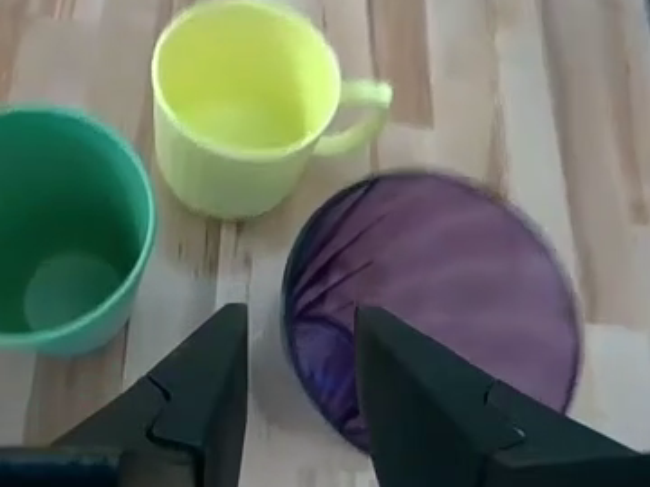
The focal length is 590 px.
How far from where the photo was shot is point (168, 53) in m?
0.262

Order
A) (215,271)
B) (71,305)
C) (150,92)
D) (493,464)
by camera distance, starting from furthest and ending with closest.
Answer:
(150,92) → (215,271) → (71,305) → (493,464)

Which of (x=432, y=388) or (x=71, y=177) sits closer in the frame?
(x=432, y=388)

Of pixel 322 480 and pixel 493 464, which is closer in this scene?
pixel 493 464

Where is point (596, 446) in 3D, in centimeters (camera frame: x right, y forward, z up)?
(2.7, 6.3, -2.1)

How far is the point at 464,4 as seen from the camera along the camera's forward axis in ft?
1.433

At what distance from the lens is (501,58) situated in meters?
0.427

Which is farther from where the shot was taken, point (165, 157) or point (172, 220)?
point (172, 220)

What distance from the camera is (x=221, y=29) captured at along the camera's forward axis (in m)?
0.278

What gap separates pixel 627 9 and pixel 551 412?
500mm

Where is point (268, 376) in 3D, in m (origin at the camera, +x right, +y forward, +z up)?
(-0.031, 0.308, -0.070)

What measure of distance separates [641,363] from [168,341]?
0.278 metres

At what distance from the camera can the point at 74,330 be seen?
17.6 cm

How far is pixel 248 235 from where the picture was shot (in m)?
0.332

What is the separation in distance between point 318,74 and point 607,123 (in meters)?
0.250

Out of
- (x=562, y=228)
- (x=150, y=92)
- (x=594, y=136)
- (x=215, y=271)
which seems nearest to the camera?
(x=215, y=271)

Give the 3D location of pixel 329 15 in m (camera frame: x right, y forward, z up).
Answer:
(0.002, 0.402, 0.157)

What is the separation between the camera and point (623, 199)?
0.410m

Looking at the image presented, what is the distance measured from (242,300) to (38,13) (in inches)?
8.74

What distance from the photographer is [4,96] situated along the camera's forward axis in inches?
12.62

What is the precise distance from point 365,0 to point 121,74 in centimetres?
18.0

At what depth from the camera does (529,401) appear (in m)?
0.072

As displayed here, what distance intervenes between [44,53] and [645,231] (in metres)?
0.399
